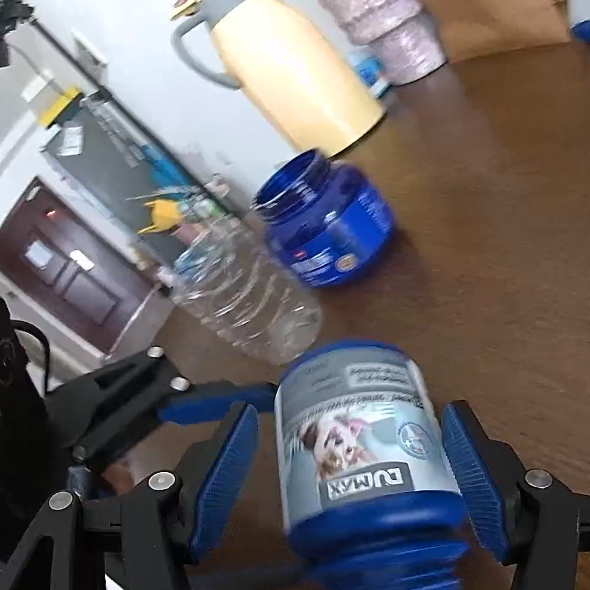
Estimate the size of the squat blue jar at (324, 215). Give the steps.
Actual size ≈ 7.9 cm
Edge pixels: (281, 260), (364, 176)
Size in pixels = √((364 − 281)² + (260 − 176)²) = 118 px
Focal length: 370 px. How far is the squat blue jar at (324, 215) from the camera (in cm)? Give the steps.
Depth = focal length × actual size / size in pixels = 370 × 7.9 / 118 = 24.8 cm
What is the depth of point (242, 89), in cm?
41.4
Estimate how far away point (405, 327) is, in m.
0.207
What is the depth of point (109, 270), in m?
3.323
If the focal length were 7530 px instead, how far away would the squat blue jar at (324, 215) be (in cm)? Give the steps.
Depth = focal length × actual size / size in pixels = 7530 × 7.9 / 118 = 504.1 cm
